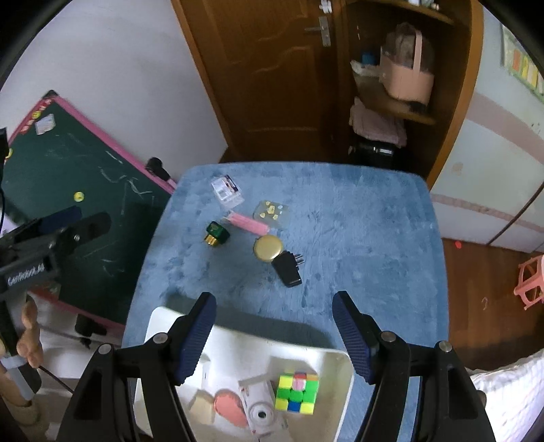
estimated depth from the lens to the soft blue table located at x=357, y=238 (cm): 37.3
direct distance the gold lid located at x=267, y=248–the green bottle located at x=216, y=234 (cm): 10.3
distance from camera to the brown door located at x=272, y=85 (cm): 101.2
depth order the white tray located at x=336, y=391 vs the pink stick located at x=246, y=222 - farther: pink stick
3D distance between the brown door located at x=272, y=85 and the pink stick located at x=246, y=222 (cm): 108.3
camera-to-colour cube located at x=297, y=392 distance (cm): 22.7
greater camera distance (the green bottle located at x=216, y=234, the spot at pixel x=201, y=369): green bottle located at x=216, y=234
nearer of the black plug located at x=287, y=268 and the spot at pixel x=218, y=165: black plug located at x=287, y=268
